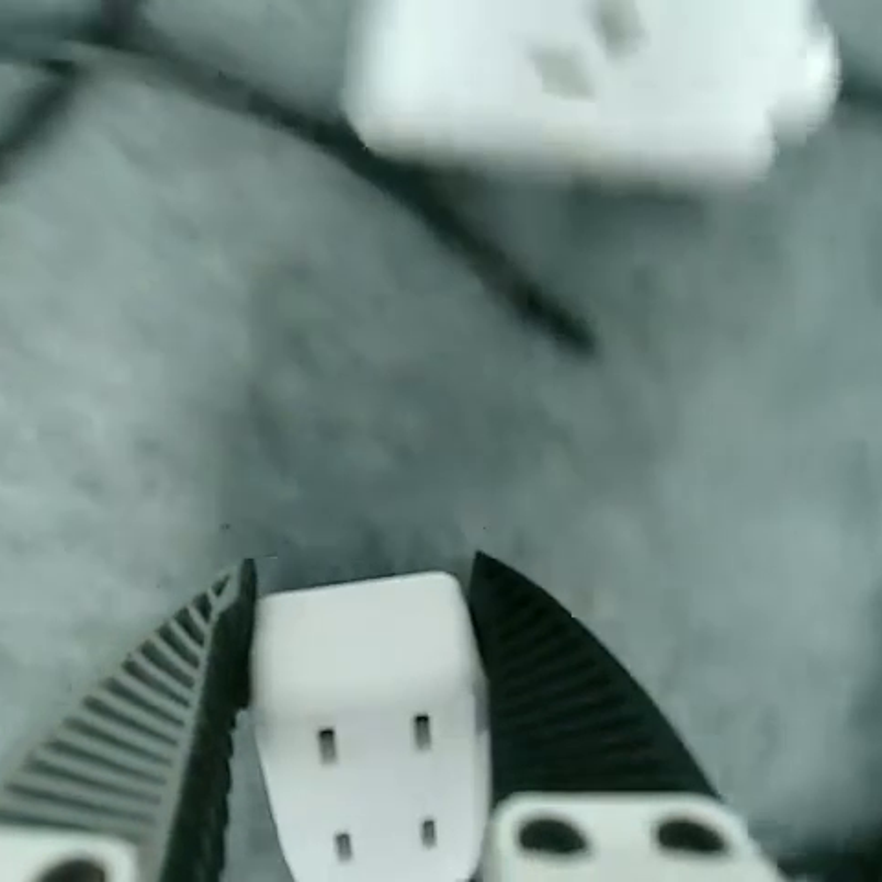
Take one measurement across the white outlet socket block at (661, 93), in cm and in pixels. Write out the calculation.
Physical span ≈ 5.8 cm
Edges: (346, 93), (836, 93)
Apparent span = 836 - 346 = 490 px
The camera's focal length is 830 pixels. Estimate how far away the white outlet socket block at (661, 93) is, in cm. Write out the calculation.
Distance from the camera = focal length * physical span / apparent span = 830 * 5.8 / 490 = 9.8 cm
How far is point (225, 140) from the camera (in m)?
0.099
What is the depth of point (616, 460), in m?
0.114
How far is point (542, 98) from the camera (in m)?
0.098
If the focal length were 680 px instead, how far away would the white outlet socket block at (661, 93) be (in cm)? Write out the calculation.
Distance from the camera = focal length * physical span / apparent span = 680 * 5.8 / 490 = 8.0 cm
